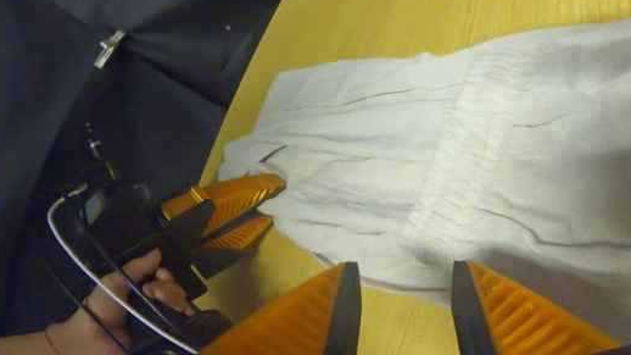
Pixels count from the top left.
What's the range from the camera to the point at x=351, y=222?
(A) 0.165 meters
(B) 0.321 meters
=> (B) 0.321 meters
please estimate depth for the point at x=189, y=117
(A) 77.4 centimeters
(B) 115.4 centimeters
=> (B) 115.4 centimeters
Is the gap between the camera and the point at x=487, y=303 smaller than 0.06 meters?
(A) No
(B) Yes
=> (A) No
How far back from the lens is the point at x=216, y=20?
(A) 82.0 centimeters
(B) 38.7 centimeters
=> (A) 82.0 centimeters
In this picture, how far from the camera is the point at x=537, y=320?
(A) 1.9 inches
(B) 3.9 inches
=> (B) 3.9 inches
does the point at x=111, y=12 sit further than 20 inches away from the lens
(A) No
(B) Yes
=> (B) Yes
